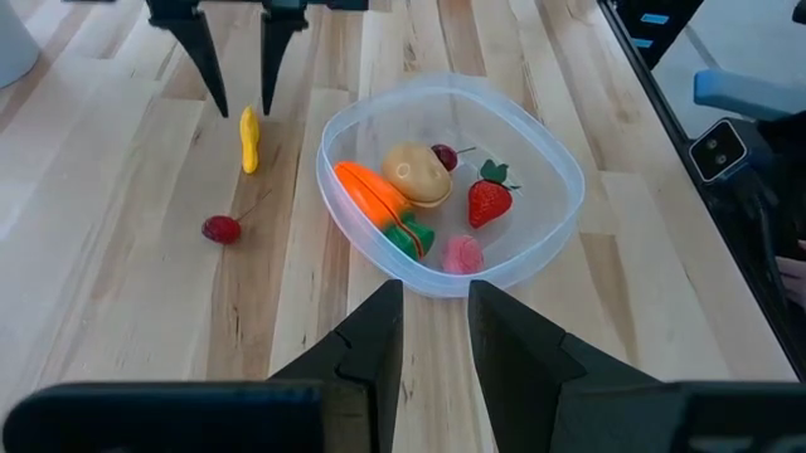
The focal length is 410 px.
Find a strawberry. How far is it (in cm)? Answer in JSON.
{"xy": [488, 195], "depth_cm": 29.2}
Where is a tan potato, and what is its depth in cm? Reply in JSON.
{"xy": [412, 169], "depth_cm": 28.5}
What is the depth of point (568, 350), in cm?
6.8
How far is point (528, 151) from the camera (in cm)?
36.0
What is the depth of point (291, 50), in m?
0.41
